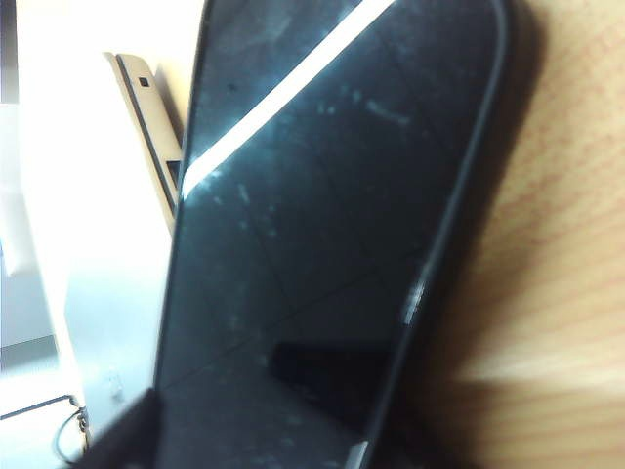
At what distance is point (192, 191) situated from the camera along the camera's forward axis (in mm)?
109

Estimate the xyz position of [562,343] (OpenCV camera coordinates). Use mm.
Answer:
(38, 17, 70)

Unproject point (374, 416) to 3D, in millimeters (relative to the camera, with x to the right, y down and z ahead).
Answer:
(10, 33, 81)

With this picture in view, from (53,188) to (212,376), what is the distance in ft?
1.423

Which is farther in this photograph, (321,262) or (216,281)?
(216,281)

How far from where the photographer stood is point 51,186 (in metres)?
0.470

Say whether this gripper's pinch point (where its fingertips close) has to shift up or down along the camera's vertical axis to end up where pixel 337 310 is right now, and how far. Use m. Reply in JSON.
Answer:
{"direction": "up", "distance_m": 0.023}

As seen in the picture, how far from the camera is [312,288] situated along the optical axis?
0.283ft

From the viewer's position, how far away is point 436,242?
6.9cm

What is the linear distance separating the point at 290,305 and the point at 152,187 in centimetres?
9.0

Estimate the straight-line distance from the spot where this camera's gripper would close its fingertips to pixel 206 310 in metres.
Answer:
0.030

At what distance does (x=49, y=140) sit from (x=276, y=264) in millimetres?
434

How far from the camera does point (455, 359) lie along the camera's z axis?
86 millimetres

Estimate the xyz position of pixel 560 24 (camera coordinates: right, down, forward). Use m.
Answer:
(0.033, -0.029, 0.061)

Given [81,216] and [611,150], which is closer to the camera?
[611,150]

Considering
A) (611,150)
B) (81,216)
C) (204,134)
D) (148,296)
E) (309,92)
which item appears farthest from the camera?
(81,216)

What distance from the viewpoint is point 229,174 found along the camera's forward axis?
99mm

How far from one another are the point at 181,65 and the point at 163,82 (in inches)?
0.78

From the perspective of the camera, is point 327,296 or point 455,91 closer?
point 455,91

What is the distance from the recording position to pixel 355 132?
76 mm

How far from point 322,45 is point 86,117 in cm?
16.5

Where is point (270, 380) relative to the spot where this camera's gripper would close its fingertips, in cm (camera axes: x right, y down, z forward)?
(-0.1, -0.5, 0.1)

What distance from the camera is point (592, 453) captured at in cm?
6.9

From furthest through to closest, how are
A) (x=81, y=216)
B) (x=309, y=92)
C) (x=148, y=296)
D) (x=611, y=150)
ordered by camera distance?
(x=81, y=216) > (x=148, y=296) > (x=309, y=92) > (x=611, y=150)

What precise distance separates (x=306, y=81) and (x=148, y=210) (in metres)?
0.101

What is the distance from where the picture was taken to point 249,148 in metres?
0.094

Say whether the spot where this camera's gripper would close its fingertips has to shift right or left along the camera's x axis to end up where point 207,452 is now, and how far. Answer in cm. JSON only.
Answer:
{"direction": "left", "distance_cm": 2.0}
